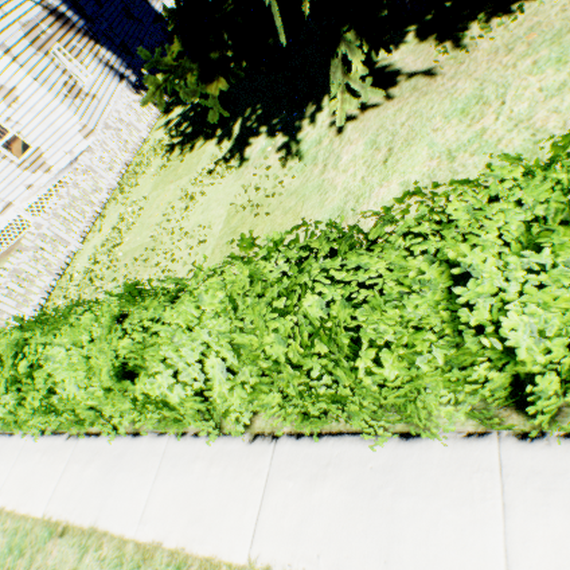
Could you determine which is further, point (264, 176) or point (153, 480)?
point (264, 176)

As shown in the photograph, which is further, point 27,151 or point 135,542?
point 27,151

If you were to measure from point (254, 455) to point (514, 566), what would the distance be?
260 centimetres

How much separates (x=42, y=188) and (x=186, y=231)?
11736 millimetres

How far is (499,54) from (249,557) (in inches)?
272

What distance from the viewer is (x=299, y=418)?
4042 mm

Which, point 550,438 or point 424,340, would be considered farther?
point 550,438

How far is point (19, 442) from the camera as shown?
26.7 ft

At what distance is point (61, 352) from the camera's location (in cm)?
457

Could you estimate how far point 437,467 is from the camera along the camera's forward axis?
3.29m

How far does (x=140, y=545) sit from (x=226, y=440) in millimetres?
1433

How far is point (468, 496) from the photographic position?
3.04 metres

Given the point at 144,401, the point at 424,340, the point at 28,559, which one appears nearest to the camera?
the point at 424,340

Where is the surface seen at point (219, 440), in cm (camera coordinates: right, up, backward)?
(-72, -177, -498)

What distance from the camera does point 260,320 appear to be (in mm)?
2876

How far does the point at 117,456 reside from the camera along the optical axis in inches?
238

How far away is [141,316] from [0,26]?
15.6 m

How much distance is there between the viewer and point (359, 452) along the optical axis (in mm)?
3788

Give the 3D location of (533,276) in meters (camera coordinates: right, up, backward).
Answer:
(1.13, 0.04, -1.86)

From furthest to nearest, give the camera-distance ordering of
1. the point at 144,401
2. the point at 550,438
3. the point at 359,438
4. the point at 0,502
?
the point at 0,502
the point at 144,401
the point at 359,438
the point at 550,438

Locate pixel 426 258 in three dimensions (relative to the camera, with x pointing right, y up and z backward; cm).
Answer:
(82, 15, -241)

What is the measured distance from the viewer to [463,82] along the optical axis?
19.7 ft

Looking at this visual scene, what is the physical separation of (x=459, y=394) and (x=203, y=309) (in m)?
2.09
